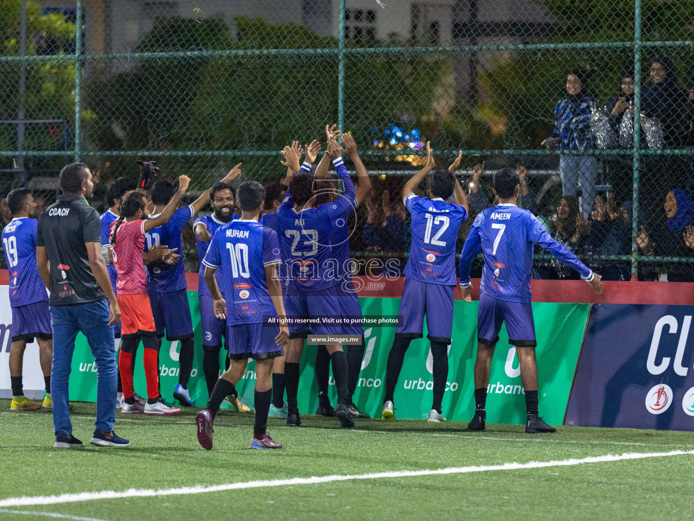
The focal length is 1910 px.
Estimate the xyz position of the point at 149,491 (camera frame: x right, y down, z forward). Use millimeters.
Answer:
(-1098, 1284, 10641)

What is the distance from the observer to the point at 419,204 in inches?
722

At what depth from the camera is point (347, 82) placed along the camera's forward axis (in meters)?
21.2

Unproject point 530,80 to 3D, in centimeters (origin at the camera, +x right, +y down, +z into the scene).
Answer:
(205, -201, 2136)

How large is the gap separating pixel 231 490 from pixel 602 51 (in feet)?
31.9

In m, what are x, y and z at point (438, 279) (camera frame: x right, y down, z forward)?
(0.87, 0.18, 18.26)

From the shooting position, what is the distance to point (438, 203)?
1816 cm

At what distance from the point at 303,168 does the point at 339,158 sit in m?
0.51

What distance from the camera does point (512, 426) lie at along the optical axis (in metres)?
18.1

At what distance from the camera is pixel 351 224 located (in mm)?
21376

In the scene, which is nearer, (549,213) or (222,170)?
(549,213)

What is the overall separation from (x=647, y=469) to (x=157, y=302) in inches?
320

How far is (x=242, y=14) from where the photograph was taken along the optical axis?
27.2m

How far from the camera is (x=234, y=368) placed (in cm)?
1416

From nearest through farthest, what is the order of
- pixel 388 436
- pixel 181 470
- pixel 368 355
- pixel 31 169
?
pixel 181 470 → pixel 388 436 → pixel 368 355 → pixel 31 169

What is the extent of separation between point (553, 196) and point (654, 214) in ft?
4.34

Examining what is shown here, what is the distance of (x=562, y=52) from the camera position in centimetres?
1959

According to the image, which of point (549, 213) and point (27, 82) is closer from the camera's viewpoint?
point (549, 213)

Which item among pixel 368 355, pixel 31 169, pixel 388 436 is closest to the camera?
pixel 388 436

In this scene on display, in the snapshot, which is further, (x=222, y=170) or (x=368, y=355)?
(x=222, y=170)

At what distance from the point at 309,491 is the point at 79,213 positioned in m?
4.12

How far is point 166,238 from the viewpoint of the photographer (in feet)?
64.5

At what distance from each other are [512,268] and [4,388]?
700 cm
